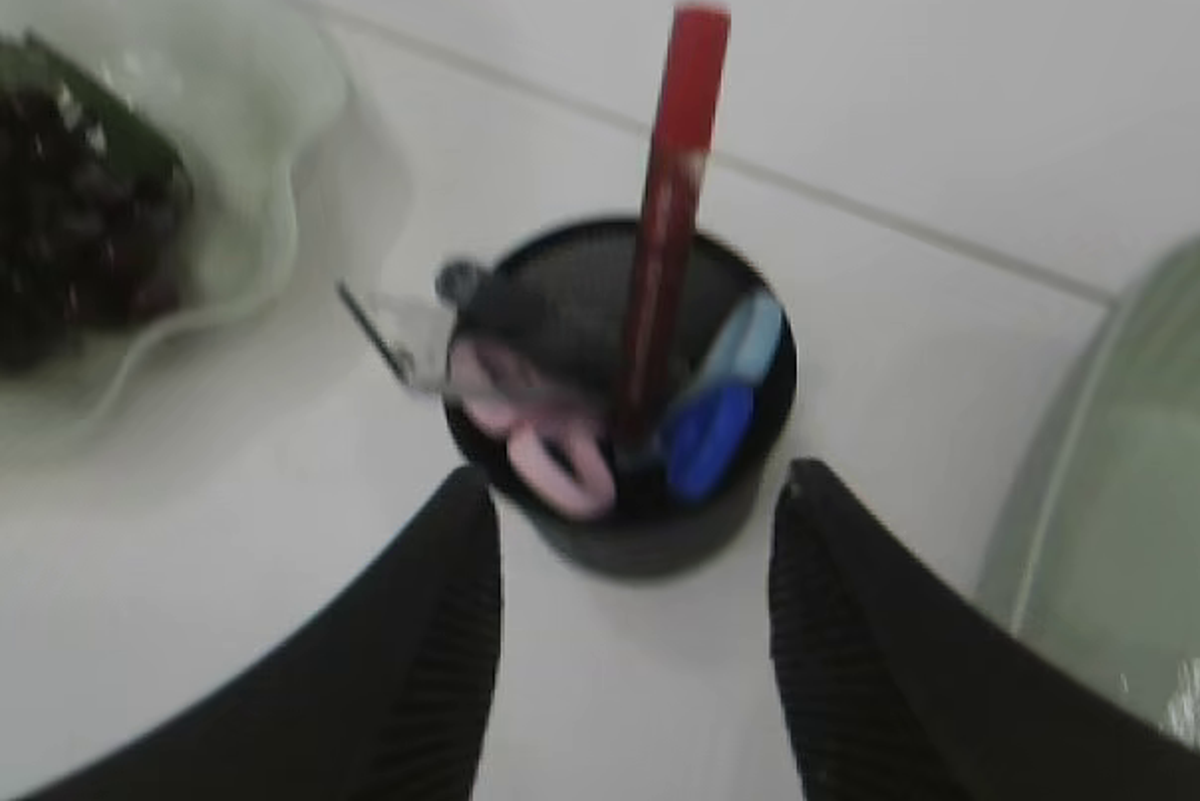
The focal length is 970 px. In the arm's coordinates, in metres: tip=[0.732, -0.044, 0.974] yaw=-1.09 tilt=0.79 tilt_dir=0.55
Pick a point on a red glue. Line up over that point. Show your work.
Red glue: pixel (666, 225)
Where the gripper would land: (659, 586)
Gap right in the picture ≈ 0.006 m
Gap up in the picture ≈ 0.060 m
Picture right, in the arm's axes = (cos(yaw), sin(yaw)) = (cos(-1.09), sin(-1.09)) = (0.462, -0.887)
Picture up, in the arm's axes = (-sin(yaw), cos(yaw)) = (0.887, 0.462)
Move = gap right × picture right + gap up × picture up = 0.006 × (0.462, -0.887) + 0.060 × (0.887, 0.462) = (0.056, 0.022) m
Target = tip + move = (0.732, -0.044) + (0.056, 0.022) = (0.788, -0.022) m
Length of the move = √(0.056² + 0.022²) = 0.060 m
Lined up to begin with (within 0.02 m)? 0.060 ≥ 0.02, so no
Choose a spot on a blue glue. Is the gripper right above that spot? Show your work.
Blue glue: pixel (710, 412)
Where the gripper would land: (659, 586)
Gap right in the picture ≈ 0.014 m
Gap up in the picture ≈ 0.029 m
Picture right, in the arm's axes = (cos(yaw), sin(yaw)) = (cos(-1.09), sin(-1.09)) = (0.462, -0.887)
Picture up, in the arm's axes = (-sin(yaw), cos(yaw)) = (0.887, 0.462)
Move = gap right × picture right + gap up × picture up = 0.014 × (0.462, -0.887) + 0.029 × (0.887, 0.462) = (0.032, 0.001) m
Target = tip + move = (0.732, -0.044) + (0.032, 0.001) = (0.764, -0.043) m
Length of the move = √(0.032² + 0.001²) = 0.032 m
Lined up (within 0.02 m)? 0.032 ≥ 0.02, so no
